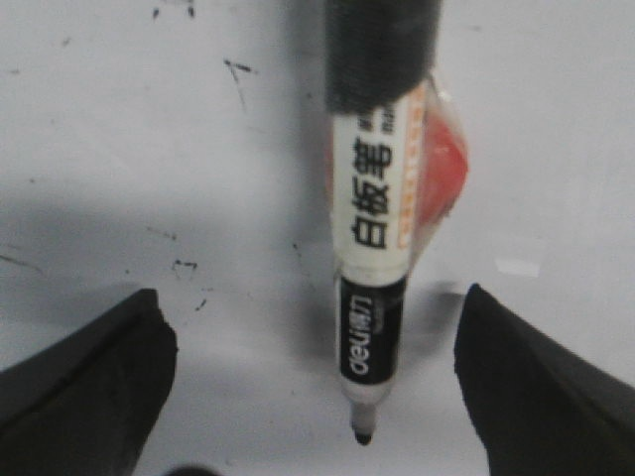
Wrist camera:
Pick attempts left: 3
Query: what is distance of the marker at (377, 249) to the camera
Answer in inches. Digits only.
Result: 3.5
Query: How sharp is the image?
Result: It is rather soft and blurry overall.
Query: How far is the marker at (377, 249) away from the surface at (5, 91) in inches? Digits only.
Result: 3.3
Query: Are the camera and the surface at (5, 91) separated by more than 9 in?
Result: No.
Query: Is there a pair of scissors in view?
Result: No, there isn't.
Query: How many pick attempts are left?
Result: There are 3 pick attempts left.
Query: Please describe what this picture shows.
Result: A deli whiteboard marker with a black and white body is seen over a pale surface with small dark marks, with something red behind it and dark gripper fingers at the lower edges.
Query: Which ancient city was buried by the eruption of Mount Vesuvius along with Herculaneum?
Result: Pompeii was buried by that eruption in AD 79.
